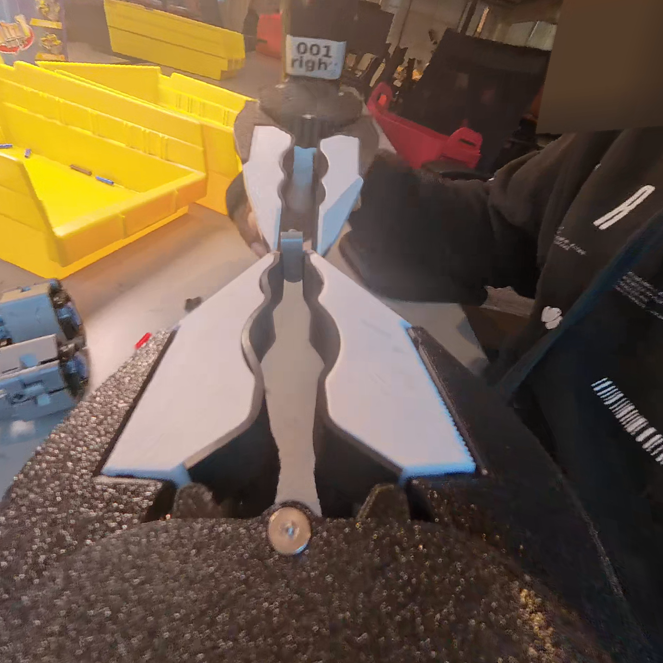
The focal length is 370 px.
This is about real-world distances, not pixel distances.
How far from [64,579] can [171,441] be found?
0.024 m

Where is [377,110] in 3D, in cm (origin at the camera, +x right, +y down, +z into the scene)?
(13.5, -68.2, 109.3)

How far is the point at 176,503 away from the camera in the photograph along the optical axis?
61 mm

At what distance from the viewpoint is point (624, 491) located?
20.2 centimetres

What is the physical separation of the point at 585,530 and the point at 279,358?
238mm

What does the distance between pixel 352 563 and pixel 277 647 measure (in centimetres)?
1.2

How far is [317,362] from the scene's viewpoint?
29.8 cm

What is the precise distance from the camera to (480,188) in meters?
0.401

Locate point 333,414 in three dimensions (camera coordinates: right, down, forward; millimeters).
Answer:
(0, 16, 76)

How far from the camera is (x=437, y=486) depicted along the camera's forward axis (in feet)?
0.220

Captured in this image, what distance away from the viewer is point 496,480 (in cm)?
6.9

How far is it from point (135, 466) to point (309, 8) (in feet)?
0.849

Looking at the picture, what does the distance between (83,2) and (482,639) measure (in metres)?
1.131

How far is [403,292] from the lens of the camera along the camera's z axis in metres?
0.397

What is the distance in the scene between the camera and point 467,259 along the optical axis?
0.403 metres

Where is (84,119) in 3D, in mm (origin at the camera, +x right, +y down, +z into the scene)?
(-289, -248, 386)

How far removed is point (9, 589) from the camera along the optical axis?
5.0 centimetres

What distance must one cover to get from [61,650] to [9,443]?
0.656 feet
